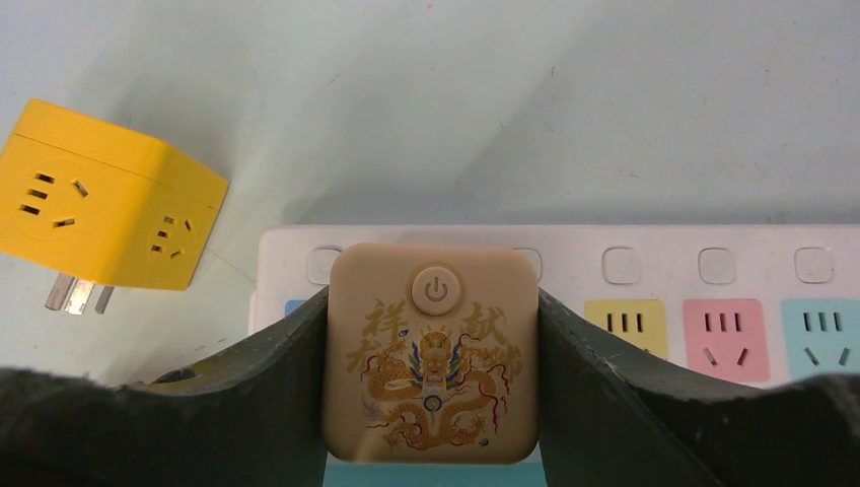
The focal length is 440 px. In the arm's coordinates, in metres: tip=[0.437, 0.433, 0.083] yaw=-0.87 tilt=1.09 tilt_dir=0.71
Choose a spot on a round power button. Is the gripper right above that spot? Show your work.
Round power button: at (434, 284)
Where the gripper would land: (432, 295)
Error right in the picture ≈ 0.002 m
Error up in the picture ≈ -0.001 m
Picture right, in the arm's axes = (cos(yaw), sin(yaw)) = (cos(-0.87), sin(-0.87)) = (0.645, -0.764)
Picture up, in the arm's axes = (-sin(yaw), cos(yaw)) = (0.764, 0.645)
Move = error right × picture right + error up × picture up = 0.002 × (0.645, -0.764) + (-0.001) × (0.764, 0.645) = (0.001, -0.002) m
Target = tip + move = (0.437, 0.433) + (0.001, -0.002) = (0.438, 0.431) m
Length of the move = √(0.001² + (-0.002)²) = 0.002 m
Lined up (within 0.02 m)? 0.002 < 0.02, so yes
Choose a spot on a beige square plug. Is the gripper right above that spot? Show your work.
Beige square plug: at (431, 385)
Where the gripper would land: (432, 295)
Error right in the picture ≈ 0.002 m
Error up in the picture ≈ -0.026 m
Picture right, in the arm's axes = (cos(yaw), sin(yaw)) = (cos(-0.87), sin(-0.87)) = (0.645, -0.764)
Picture up, in the arm's axes = (-sin(yaw), cos(yaw)) = (0.764, 0.645)
Move = error right × picture right + error up × picture up = 0.002 × (0.645, -0.764) + (-0.026) × (0.764, 0.645) = (-0.019, -0.018) m
Target = tip + move = (0.437, 0.433) + (-0.019, -0.018) = (0.418, 0.415) m
Length of the move = √((-0.019)² + (-0.018)²) = 0.026 m
Lined up (within 0.02 m)? 0.026 ≥ 0.02, so no
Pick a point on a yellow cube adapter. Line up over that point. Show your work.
Yellow cube adapter: at (112, 200)
Where the gripper would land: (432, 295)
Error right in the picture ≈ -0.119 m
Error up in the picture ≈ 0.035 m
Picture right, in the arm's axes = (cos(yaw), sin(yaw)) = (cos(-0.87), sin(-0.87)) = (0.645, -0.764)
Picture up, in the arm's axes = (-sin(yaw), cos(yaw)) = (0.764, 0.645)
Move = error right × picture right + error up × picture up = -0.119 × (0.645, -0.764) + 0.035 × (0.764, 0.645) = (-0.050, 0.113) m
Target = tip + move = (0.437, 0.433) + (-0.050, 0.113) = (0.387, 0.546) m
Length of the move = √((-0.050)² + 0.113²) = 0.124 m
Lined up already (within 0.02 m)? 0.124 ≥ 0.02, so no
